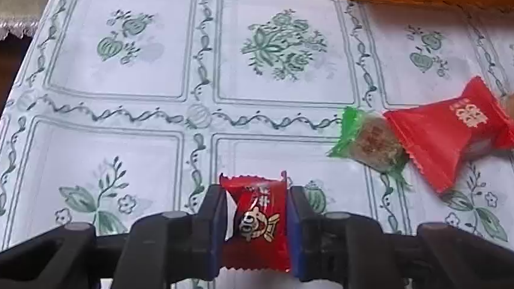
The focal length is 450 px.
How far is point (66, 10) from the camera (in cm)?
24.4
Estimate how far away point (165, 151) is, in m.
0.202
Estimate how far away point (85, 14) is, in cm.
24.5
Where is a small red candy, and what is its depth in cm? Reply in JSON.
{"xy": [257, 223], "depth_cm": 14.3}
